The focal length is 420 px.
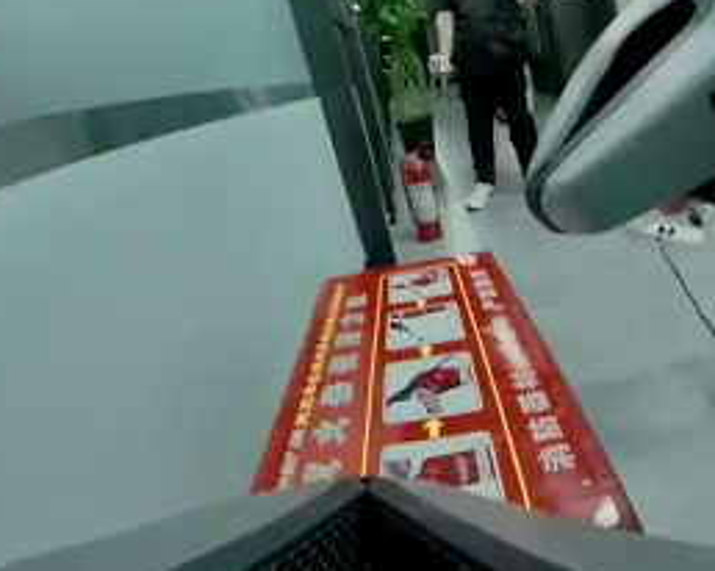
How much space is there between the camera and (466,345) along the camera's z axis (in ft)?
1.047

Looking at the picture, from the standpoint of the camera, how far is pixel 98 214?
294mm

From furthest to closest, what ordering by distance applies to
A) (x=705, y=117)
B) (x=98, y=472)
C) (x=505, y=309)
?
1. (x=505, y=309)
2. (x=98, y=472)
3. (x=705, y=117)

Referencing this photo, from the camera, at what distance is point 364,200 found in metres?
1.509

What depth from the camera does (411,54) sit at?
11.257ft

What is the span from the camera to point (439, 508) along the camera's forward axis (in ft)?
0.306

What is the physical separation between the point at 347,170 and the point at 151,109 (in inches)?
42.81

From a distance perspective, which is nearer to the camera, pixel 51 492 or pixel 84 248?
pixel 51 492

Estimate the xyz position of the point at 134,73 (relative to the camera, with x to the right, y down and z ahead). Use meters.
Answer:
(-0.224, -0.211, 0.360)

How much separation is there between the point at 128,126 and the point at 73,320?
0.196 m

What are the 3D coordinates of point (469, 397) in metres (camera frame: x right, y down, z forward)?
(0.075, 0.075, 0.270)

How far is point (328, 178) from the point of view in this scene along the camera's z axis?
121.4 centimetres

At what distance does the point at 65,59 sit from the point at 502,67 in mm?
2136

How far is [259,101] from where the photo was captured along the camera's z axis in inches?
28.50

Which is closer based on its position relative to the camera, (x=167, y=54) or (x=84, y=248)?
(x=84, y=248)

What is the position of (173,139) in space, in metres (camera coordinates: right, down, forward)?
(-0.202, -0.158, 0.420)

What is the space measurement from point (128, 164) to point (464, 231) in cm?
205.2

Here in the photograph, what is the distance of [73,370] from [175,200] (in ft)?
0.719

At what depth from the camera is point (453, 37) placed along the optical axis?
6.437ft

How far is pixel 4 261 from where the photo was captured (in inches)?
8.10

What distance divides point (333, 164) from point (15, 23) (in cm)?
115.7

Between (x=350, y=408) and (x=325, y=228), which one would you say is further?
(x=325, y=228)

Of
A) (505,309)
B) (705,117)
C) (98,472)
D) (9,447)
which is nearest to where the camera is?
(705,117)
